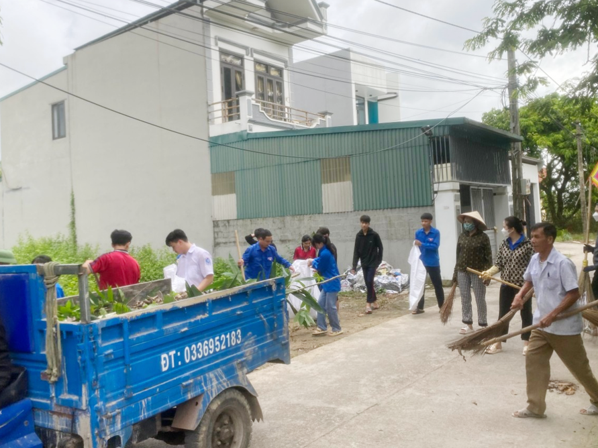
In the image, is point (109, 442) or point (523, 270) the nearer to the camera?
point (109, 442)

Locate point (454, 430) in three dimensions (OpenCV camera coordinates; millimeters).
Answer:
(1274, 1695, 4735)

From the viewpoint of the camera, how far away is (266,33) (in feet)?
66.9

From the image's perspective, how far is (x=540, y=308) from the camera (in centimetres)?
491

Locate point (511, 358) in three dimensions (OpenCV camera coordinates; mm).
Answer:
(2516, 1595, 6830)

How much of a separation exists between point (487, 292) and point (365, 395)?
7.35m

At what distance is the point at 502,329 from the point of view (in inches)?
209

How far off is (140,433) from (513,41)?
978cm

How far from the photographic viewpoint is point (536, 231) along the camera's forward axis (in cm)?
489

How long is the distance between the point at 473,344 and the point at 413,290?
499 cm

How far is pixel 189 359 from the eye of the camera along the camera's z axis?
391 centimetres

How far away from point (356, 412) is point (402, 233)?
9.34 m

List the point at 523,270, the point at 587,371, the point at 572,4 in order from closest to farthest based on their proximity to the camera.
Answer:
the point at 587,371 → the point at 523,270 → the point at 572,4

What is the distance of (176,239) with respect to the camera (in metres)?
6.29

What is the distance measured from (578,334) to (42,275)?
13.4 ft

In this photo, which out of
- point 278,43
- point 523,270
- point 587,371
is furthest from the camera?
point 278,43

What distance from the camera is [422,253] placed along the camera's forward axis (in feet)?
32.6

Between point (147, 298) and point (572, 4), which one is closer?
point (147, 298)

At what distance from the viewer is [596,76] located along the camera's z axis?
8.87 metres

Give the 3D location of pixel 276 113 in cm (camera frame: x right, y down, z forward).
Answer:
(-81, -407, 2116)

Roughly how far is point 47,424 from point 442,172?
471 inches

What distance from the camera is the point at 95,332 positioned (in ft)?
10.7
